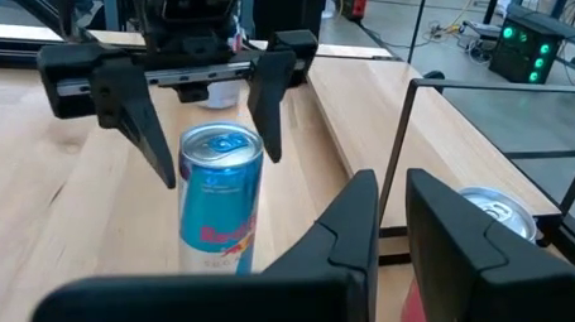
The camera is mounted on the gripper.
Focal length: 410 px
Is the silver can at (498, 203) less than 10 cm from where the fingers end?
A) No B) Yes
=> A
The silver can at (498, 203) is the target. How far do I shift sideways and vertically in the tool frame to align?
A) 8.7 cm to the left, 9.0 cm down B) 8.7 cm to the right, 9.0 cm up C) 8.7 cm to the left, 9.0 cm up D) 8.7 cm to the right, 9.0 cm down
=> D
